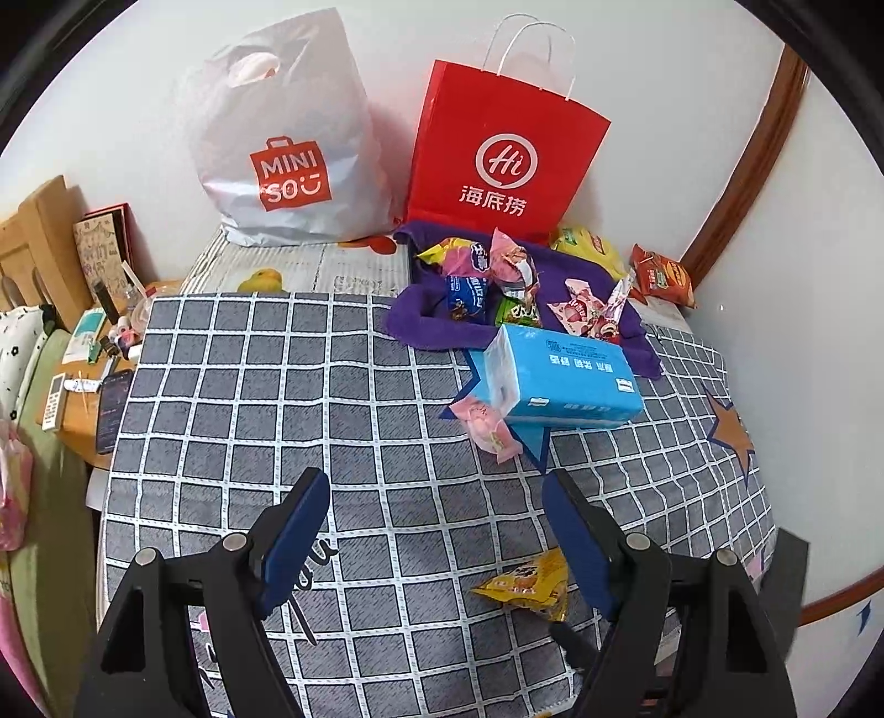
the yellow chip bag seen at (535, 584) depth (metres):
0.191
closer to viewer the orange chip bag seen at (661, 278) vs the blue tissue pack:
blue tissue pack
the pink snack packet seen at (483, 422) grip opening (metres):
0.031
